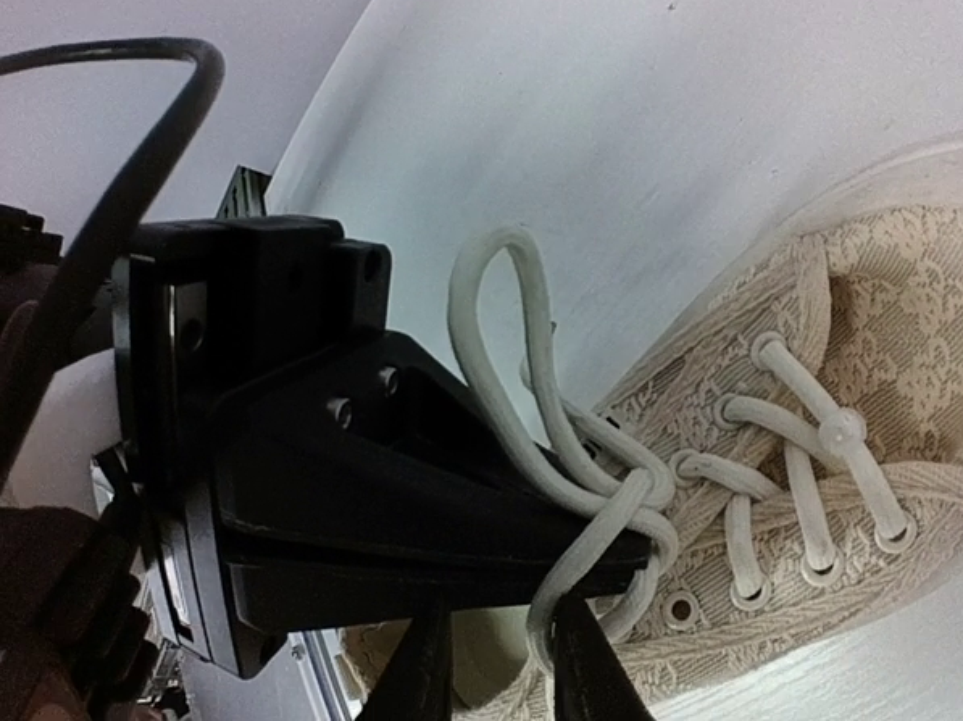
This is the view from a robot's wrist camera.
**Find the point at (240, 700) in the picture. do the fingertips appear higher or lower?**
higher

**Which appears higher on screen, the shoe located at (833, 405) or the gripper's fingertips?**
the shoe located at (833, 405)

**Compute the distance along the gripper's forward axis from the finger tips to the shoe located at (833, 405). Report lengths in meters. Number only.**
0.015

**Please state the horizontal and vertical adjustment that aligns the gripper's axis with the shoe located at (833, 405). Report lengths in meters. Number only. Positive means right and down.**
0.060, -0.035

